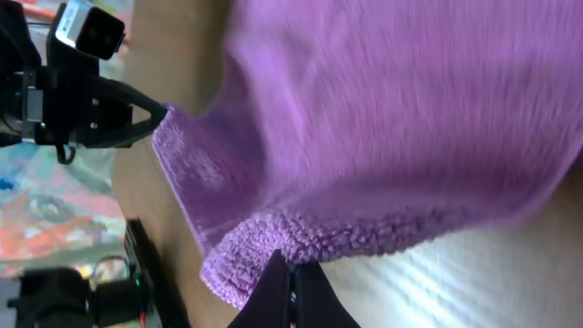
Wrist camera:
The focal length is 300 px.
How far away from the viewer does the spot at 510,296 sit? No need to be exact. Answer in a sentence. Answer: The camera is 116mm from the spot at 510,296.
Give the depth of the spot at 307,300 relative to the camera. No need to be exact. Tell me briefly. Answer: 64mm from the camera.
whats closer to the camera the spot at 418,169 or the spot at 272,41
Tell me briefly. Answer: Closer: the spot at 418,169
